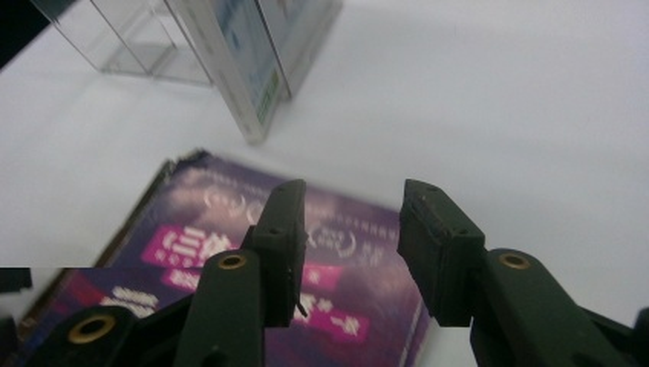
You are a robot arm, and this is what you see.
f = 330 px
What's the range from the camera to the purple-covered book at column 230, row 230?
a) 41.9 centimetres
b) 78.8 centimetres
c) 148.0 centimetres
d) 22.3 centimetres
d

Distance from camera: which is greater, point column 182, row 74 or point column 625, row 291?
a) point column 625, row 291
b) point column 182, row 74
b

In three-dimensional space, how far apart are point column 625, row 291 and the purple-covered book at column 230, row 230?
a) 12.3 centimetres
b) 22.5 centimetres
b

Tell me: point column 568, row 204 or point column 143, row 201, which is nearer the camera?
a) point column 143, row 201
b) point column 568, row 204
b

Which sits in front relative to the camera, point column 470, row 25 or point column 349, row 243?
a) point column 349, row 243
b) point column 470, row 25
a

How far does the camera sit from point column 320, row 123?
a) 26.1 centimetres
b) 5.5 centimetres
c) 12.0 centimetres
a

